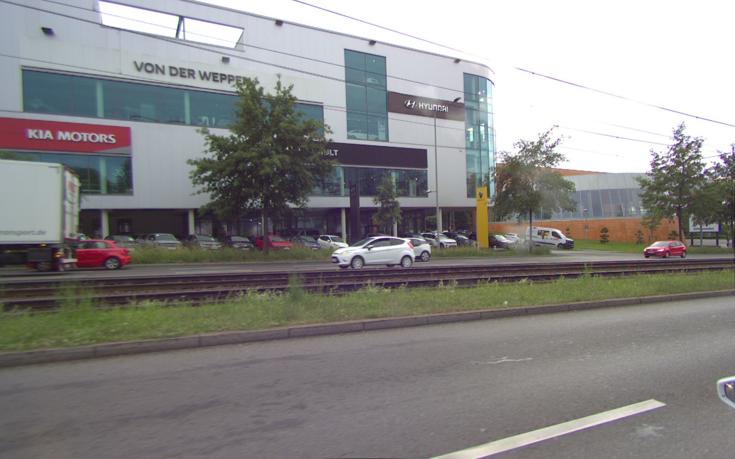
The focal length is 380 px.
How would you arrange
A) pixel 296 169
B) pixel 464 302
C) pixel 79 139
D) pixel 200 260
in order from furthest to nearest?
1. pixel 79 139
2. pixel 296 169
3. pixel 200 260
4. pixel 464 302

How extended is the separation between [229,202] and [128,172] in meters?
12.1

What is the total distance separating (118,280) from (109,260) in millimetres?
8426

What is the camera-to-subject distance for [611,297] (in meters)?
7.99

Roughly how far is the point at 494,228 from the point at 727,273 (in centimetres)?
5886

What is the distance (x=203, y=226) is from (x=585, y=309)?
65.6 m

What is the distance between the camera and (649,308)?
749 centimetres

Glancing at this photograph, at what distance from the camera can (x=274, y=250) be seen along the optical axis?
82.3 feet

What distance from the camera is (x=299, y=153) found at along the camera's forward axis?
24531 mm

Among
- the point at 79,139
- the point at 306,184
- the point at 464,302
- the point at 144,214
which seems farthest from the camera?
the point at 144,214

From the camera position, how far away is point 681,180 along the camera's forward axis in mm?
42983

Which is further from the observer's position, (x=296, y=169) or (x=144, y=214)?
(x=144, y=214)

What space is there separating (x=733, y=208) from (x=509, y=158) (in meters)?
36.7

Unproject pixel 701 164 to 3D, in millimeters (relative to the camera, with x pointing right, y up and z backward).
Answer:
(39560, 7844, -45087)

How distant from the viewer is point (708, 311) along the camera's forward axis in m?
7.29

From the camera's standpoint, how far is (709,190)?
137 feet

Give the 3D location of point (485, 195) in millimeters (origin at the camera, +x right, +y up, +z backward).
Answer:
(12440, 3820, -40767)

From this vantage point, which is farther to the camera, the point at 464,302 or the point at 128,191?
the point at 128,191

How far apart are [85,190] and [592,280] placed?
17581mm

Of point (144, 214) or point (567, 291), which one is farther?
point (144, 214)

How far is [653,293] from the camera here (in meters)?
8.54

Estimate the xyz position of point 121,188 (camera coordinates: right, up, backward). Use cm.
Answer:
(-1932, 324, -2925)

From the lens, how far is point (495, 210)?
3514 centimetres
